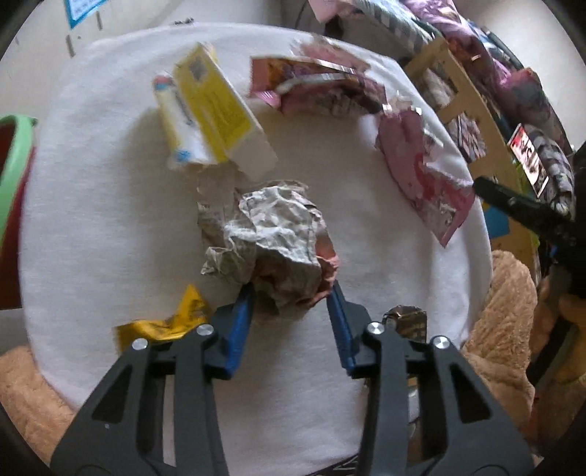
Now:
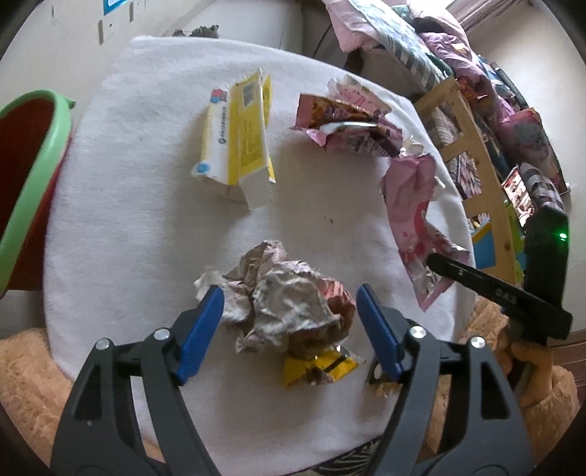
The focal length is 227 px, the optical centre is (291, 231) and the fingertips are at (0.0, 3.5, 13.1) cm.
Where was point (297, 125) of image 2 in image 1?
[252, 91]
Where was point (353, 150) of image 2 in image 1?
[328, 113]
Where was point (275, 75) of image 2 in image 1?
[231, 48]
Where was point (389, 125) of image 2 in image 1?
[365, 78]
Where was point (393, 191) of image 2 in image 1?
[389, 149]
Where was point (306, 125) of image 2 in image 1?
[262, 89]
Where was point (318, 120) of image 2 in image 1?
[275, 81]
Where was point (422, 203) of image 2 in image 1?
[417, 154]
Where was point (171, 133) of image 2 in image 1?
[121, 128]
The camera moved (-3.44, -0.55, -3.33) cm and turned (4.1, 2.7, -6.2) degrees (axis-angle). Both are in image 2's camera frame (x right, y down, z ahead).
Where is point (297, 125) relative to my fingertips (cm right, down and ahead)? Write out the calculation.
Match in image 1: (252, 91)
Lens distortion: too large to triangulate
Depth: about 20.3 cm
Right of the camera: about 0.5 cm
Down from the camera: about -10.3 cm
From the fingertips = (right, down, depth) - fingertips = (0.5, -10.3, 20.3) - (0.0, 3.5, 13.1) = (0.5, -13.8, 7.2) cm
Would closing now pinch that exact spot? no
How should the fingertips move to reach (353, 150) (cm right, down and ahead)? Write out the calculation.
Match in image 1: (328, 113)
Lens distortion: large, but it has little effect on this depth
Without the rotation = (328, 113) rotated by (-4.1, -2.7, 6.2) degrees = (327, 138)
Disparity in x = 327 - 353 = -26 px
Pixels from centre = 327 - 291 = 36 px
Depth = (focal length * move right - pixels from centre * move ahead) / disparity = (227 * (-3.44) - 36 * (-3.33)) / (-26) = (-780.88 - (-119.88)) / (-26) = -661 / (-26) = 25.4 cm
Right of the camera: about 7.5 cm
Down from the camera: about -9.7 cm
From the fingertips = (right, down, depth) - fingertips = (7.5, -9.7, 25.4) - (0.0, 3.5, 13.1) = (7.5, -13.2, 12.3) cm
Would closing now pinch that exact spot? no
